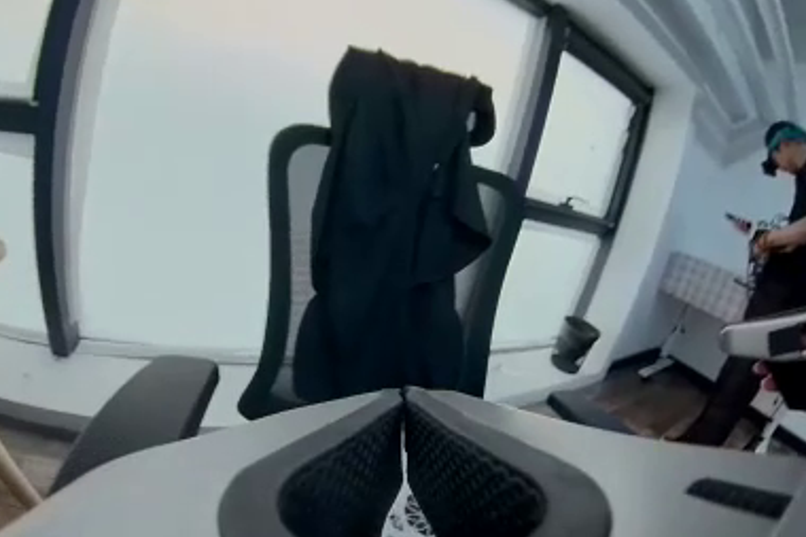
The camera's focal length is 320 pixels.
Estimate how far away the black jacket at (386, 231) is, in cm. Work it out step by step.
Physical size ≈ 32.4 cm
Opposite edges: (313, 222), (488, 244)
Size in pixels = √((488 - 313)² + (244 - 222)²) = 176 px
Depth = focal length × physical size / size in pixels = 320 × 32.4 / 176 = 58.9 cm
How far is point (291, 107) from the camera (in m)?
0.950
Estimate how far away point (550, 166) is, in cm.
138.5
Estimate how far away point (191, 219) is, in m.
0.936
